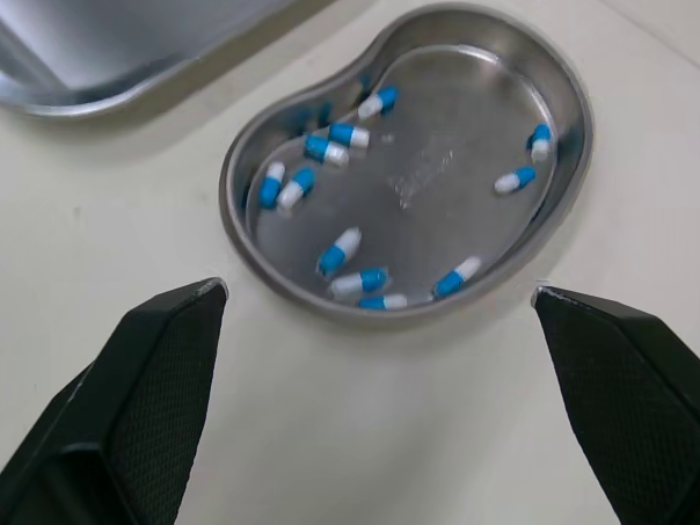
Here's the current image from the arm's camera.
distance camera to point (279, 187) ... 7.4 in.
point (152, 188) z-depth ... 7.5 in.
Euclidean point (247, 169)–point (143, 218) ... 1.9 in.
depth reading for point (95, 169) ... 7.5 in.
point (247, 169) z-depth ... 7.1 in.
